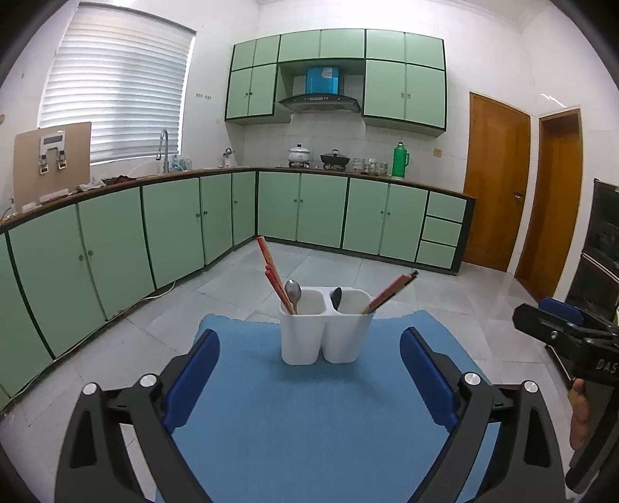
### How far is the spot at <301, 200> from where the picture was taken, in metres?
2.206 m

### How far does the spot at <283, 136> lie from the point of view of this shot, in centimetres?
250.3 cm

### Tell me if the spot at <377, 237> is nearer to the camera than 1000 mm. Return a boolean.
False

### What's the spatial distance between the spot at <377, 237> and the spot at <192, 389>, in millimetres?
2144 mm

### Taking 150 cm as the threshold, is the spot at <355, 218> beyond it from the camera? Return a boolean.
True

